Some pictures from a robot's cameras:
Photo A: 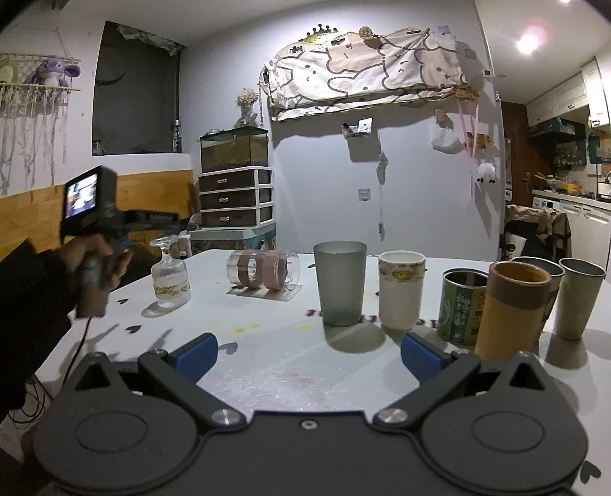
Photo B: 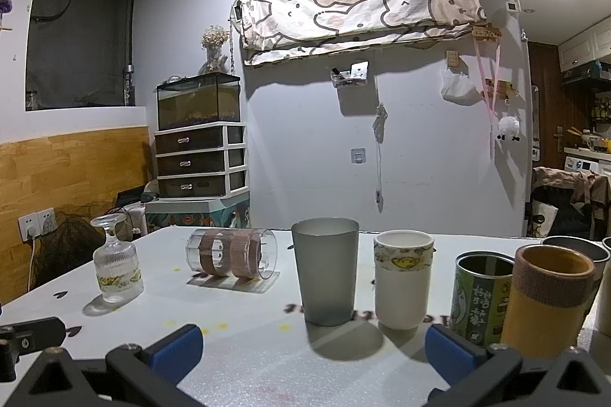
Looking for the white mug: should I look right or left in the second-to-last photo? right
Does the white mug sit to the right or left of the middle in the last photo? right
